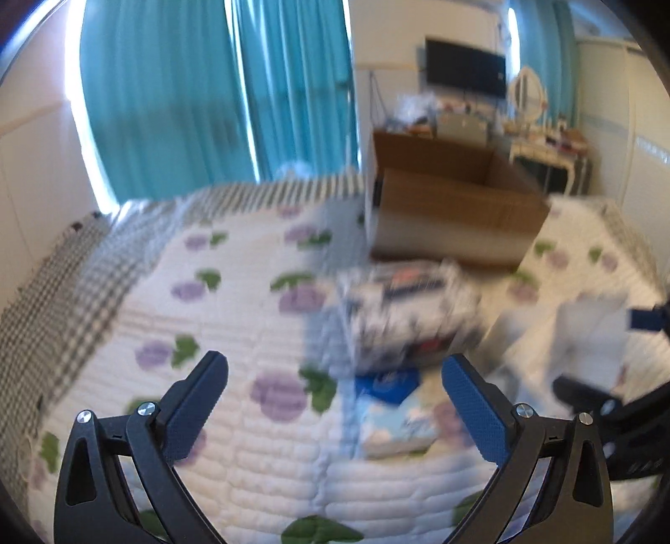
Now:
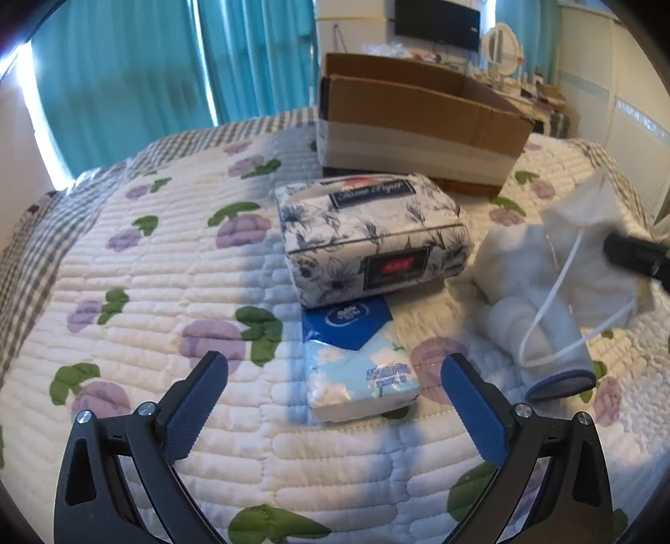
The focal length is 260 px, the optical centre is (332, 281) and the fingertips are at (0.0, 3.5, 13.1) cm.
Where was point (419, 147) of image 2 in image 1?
[452, 231]
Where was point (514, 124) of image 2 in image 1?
[533, 212]
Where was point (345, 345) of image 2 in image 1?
[388, 401]
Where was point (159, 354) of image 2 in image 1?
[234, 398]
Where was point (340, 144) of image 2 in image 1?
[387, 230]
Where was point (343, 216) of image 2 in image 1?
[393, 307]
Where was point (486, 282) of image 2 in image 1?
[496, 354]
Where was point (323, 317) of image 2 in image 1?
[373, 379]
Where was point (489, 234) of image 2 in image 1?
[501, 316]
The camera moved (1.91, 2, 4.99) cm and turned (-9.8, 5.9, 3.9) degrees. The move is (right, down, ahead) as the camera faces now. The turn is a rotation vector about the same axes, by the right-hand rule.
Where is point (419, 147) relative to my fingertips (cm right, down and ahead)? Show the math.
Same point in image 1: (452, 231)
Lens distortion: too large to triangulate
Depth ≈ 19.9 cm
Right of the camera ≈ 7.8 cm
Down from the camera ≈ -11.9 cm
Offset = (right, down, depth) − fingertips = (7.8, -11.9, 19.9) − (0.0, 3.5, 13.1) = (7.8, -15.4, 6.8) cm
Is that point where the fingertips would close? no
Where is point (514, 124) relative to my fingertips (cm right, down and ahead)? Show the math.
Same point in image 1: (533, 212)
Lens distortion: too large to triangulate
Depth ≈ 16.6 cm
Right of the camera ≈ 17.3 cm
Down from the camera ≈ -15.0 cm
Offset = (right, down, depth) − fingertips = (17.3, -15.0, 16.6) − (0.0, 3.5, 13.1) = (17.3, -18.5, 3.5) cm
Is that point where the fingertips would close? no
